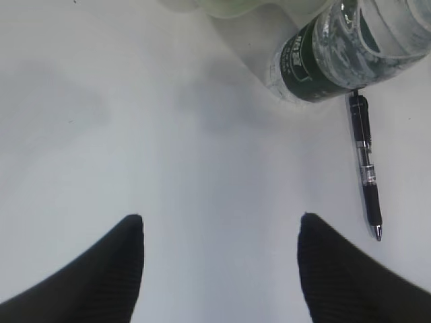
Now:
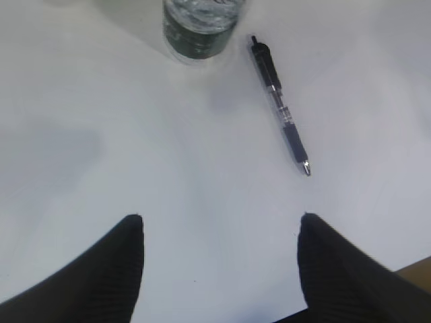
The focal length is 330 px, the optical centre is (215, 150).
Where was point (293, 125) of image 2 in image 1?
[375, 186]
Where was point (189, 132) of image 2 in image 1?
[272, 170]
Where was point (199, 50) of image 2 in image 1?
[317, 96]
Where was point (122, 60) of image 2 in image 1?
[223, 82]
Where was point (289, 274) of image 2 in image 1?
out of view
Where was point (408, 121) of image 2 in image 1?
out of view
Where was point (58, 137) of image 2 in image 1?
[143, 147]
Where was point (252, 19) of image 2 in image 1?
hidden
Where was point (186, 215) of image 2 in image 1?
[251, 256]
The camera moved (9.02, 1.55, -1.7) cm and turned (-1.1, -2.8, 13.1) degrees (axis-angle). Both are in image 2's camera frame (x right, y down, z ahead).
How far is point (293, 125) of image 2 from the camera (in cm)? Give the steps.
In image 1: (375, 186)
Lens distortion: small
With the camera's turn undone = (375, 186) rotated by (1.1, 2.8, -13.1) degrees = (399, 141)
Parallax in x = 399 - 293 = 106 px
Pixels from centre = 399 - 215 = 184 px
Depth = (focal length × move right - pixels from centre × move ahead) / parallax = (330 × 9.02 - 184 × (-1.7)) / 106 = (2976.6 - (-312.8)) / 106 = 3289.4 / 106 = 31.0 cm
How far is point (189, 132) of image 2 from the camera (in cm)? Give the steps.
In image 1: (272, 170)
Lens distortion: small
With the camera's turn undone = (272, 170) rotated by (1.1, 2.8, -13.1) degrees = (291, 148)
Parallax in x = 291 - 189 = 102 px
Pixels from centre = 291 - 215 = 76 px
Depth = (focal length × move right - pixels from centre × move ahead) / parallax = (330 × 9.02 - 76 × (-1.7)) / 102 = (2976.6 - (-129.2)) / 102 = 3105.8 / 102 = 30.4 cm
